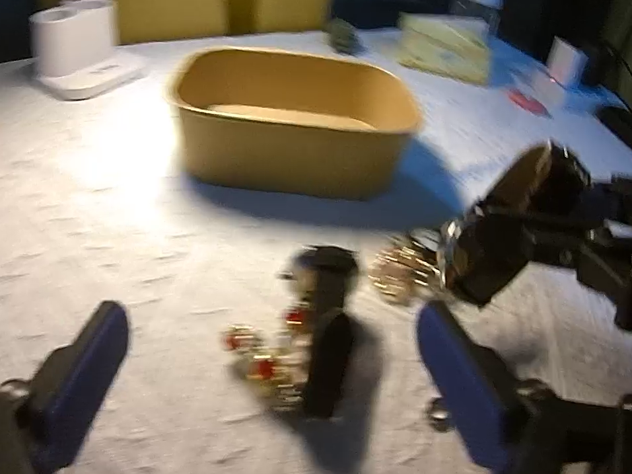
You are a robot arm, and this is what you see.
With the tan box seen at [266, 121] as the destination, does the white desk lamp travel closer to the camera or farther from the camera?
closer

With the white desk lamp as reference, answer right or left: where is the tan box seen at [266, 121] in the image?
right

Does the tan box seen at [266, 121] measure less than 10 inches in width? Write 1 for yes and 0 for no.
1

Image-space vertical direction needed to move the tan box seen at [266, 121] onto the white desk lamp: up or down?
up

